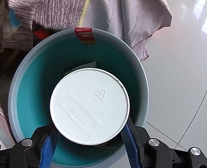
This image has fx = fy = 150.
<question>Distance from the white Swisse bottle at pixel (89, 105) to point (44, 160) in centimetres? Return JSON.</question>
<answer>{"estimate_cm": 4.3}</answer>
<question>Where along the depth axis is the white Swisse bottle at pixel (89, 105), counting from the camera in centimetres? Return JSON.</question>
<answer>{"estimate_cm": 9.0}</answer>
<question>Looking at this photo, what's the depth of point (138, 117) in centimetres? Return JSON.</question>
<answer>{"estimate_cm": 17.9}</answer>
<question>Give me the range from the camera to point (162, 81). (Unit: centimetres) Return JSON.</question>
<answer>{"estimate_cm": 61.8}</answer>
<question>How far away does point (36, 139) sit from the point where this was shot in centimetres? Return JSON.</question>
<answer>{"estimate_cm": 7.8}</answer>
